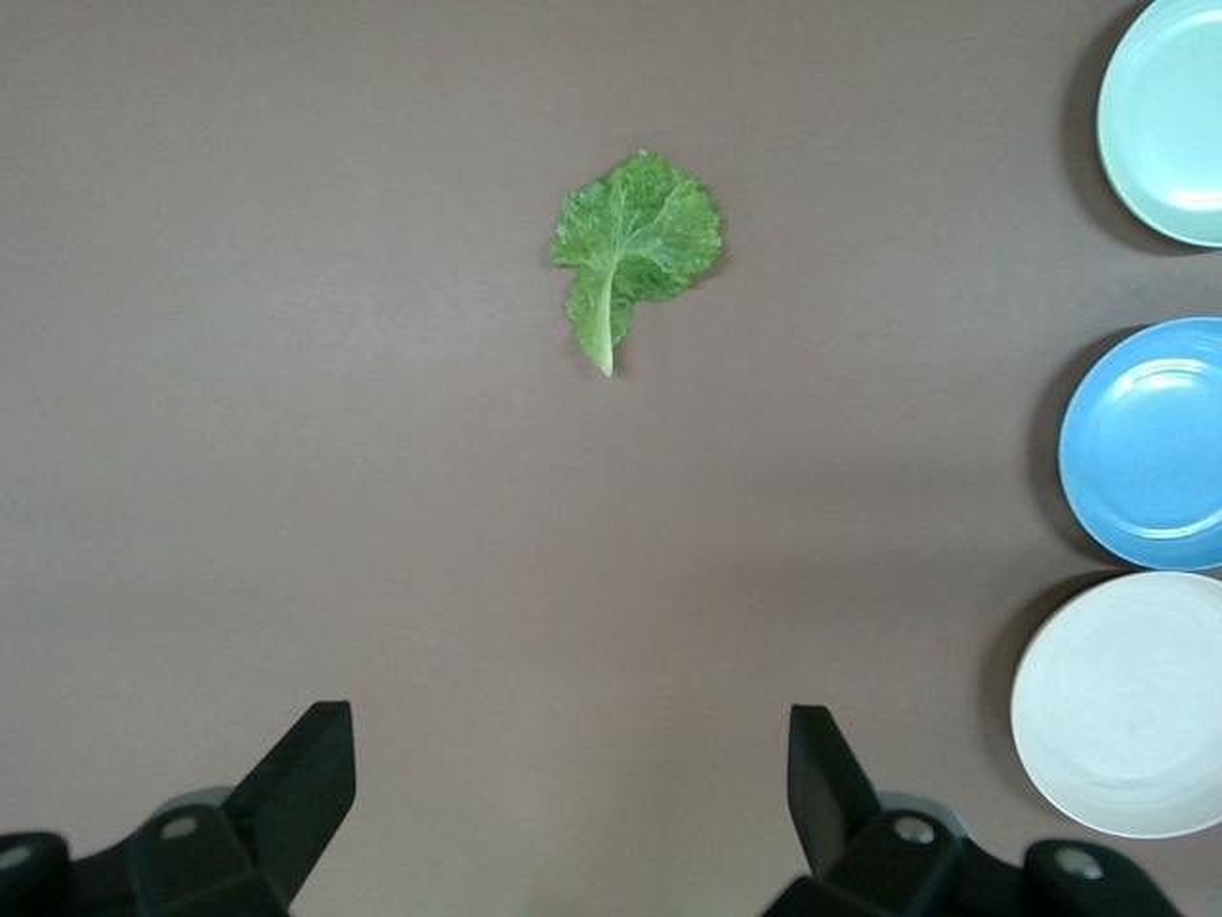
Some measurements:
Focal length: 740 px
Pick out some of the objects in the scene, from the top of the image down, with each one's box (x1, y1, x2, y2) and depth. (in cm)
1. mint green plate: [1096, 0, 1222, 246]; 55.1 cm
2. green lettuce leaf: [550, 151, 722, 376]; 56.7 cm
3. blue plate: [1060, 317, 1222, 571]; 57.8 cm
4. white plate: [1012, 571, 1222, 839]; 60.4 cm

